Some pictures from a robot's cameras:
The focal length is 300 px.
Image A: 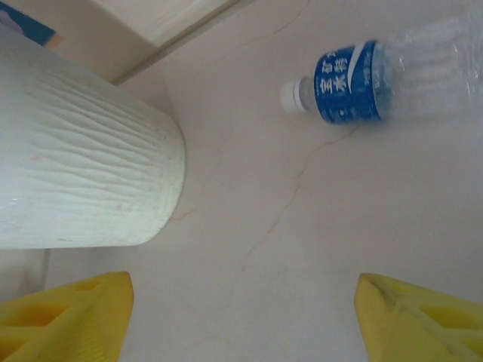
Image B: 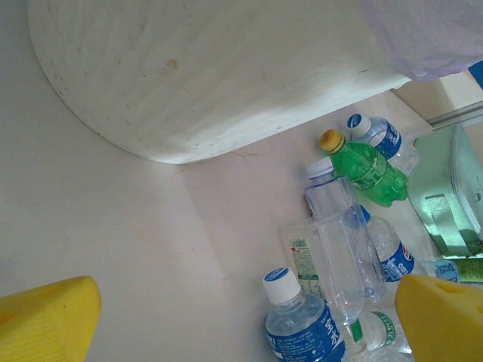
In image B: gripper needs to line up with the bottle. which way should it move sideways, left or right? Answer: right
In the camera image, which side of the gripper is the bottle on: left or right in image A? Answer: right
